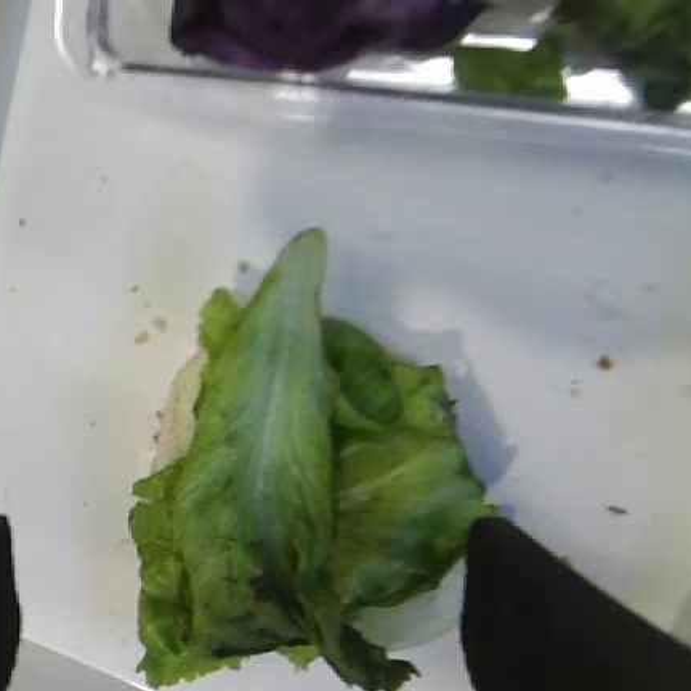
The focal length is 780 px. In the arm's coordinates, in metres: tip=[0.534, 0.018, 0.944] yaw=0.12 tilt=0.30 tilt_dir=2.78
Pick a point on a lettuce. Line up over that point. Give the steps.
Lettuce: pixel (302, 483)
Where the gripper would land: (325, 416)
Gap right in the image ~ -0.005 m
Gap up in the image ~ -0.017 m
Image right, in the arm's axes = (cos(yaw), sin(yaw)) = (cos(0.12), sin(0.12)) = (0.993, 0.120)
Image up, in the arm's axes = (-sin(yaw), cos(yaw)) = (-0.120, 0.993)
Move = gap right * image right + gap up * image up = -0.005 * (0.993, 0.120) + (-0.017) * (-0.120, 0.993) = (-0.003, -0.017) m
Target = tip + move = (0.534, 0.018) + (-0.003, -0.017) = (0.531, 0.001) m
Length of the move = sqrt((-0.003)**2 + (-0.017)**2) = 0.017 m
Lined up before the move (within 0.02 m)? 0.017 < 0.02, so yes
